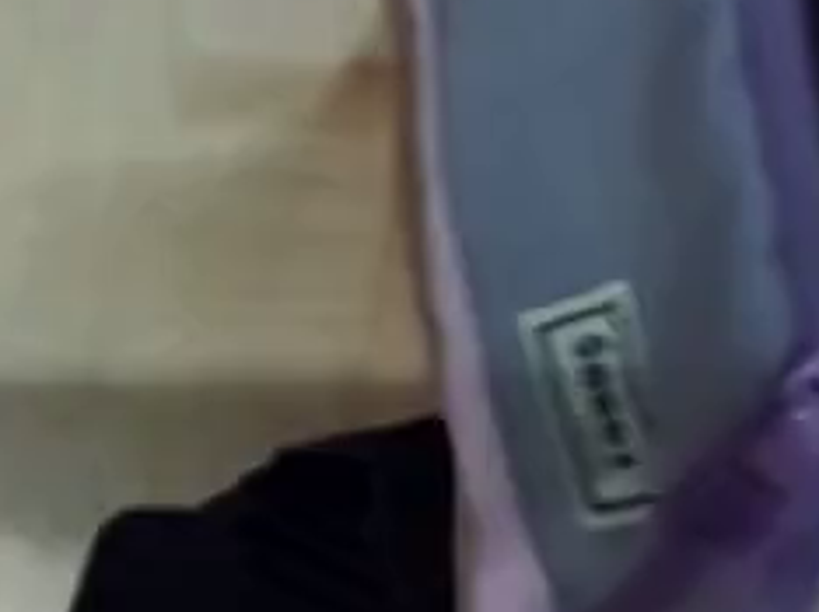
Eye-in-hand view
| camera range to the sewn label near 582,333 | 208 millimeters |
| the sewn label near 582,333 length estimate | 38 millimeters |
